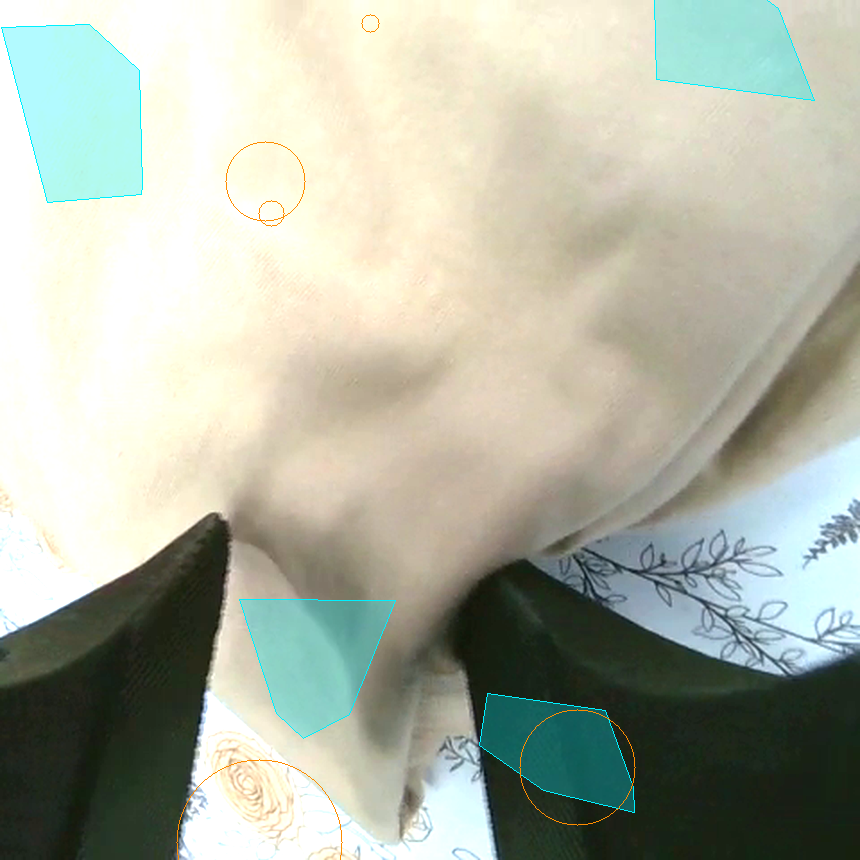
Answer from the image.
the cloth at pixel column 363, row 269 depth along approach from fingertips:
18 millimeters.
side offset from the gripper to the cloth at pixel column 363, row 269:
Right by 4 millimeters.
